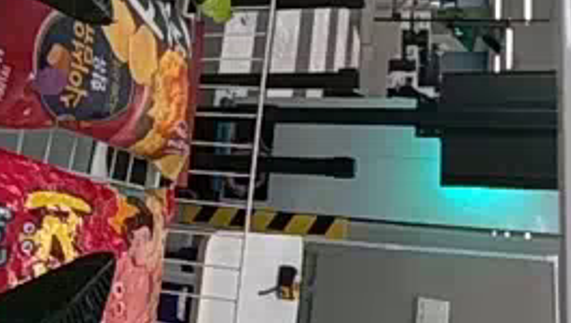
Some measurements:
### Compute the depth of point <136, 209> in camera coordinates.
33.4 cm

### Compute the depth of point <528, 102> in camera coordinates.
123.5 cm

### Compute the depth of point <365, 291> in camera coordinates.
189.7 cm

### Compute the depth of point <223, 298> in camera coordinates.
86.4 cm

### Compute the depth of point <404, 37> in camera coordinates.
738.7 cm

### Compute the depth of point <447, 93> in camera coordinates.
131.0 cm

